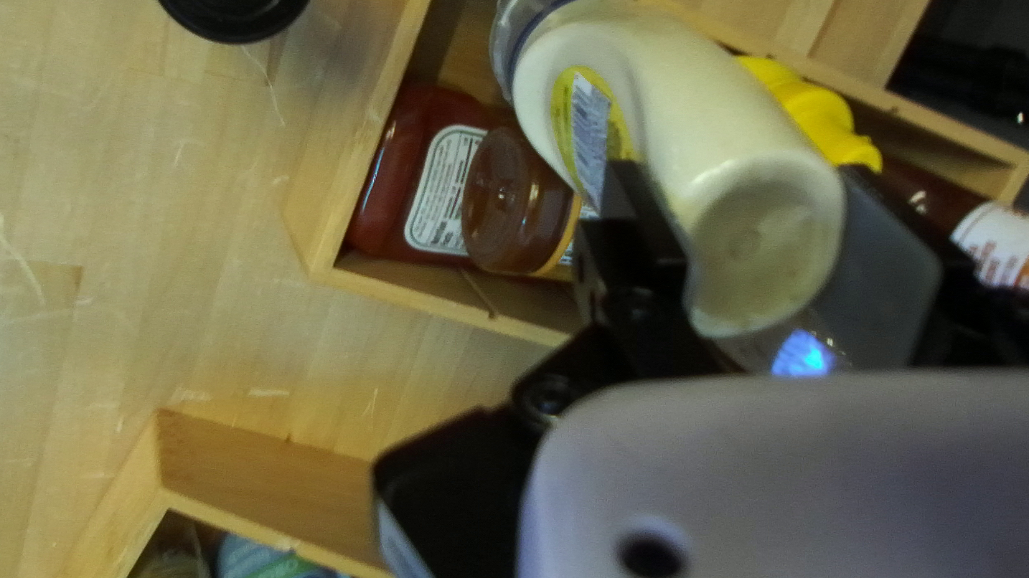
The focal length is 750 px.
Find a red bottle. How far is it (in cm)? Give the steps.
Pixel: (405, 224)
Opposite edges: (407, 261), (437, 86)
Size in pixels = sqrt((437 - 407)^2 + (261 - 86)^2) = 178 px
Actual size: about 7.2 cm
Distance from the camera = focal length * actual size / size in pixels = 750 * 7.2 / 178 = 30.3 cm
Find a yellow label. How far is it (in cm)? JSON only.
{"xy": [586, 113], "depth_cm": 19.7}
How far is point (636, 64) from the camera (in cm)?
18.3
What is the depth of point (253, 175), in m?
0.330
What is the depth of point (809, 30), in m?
0.414
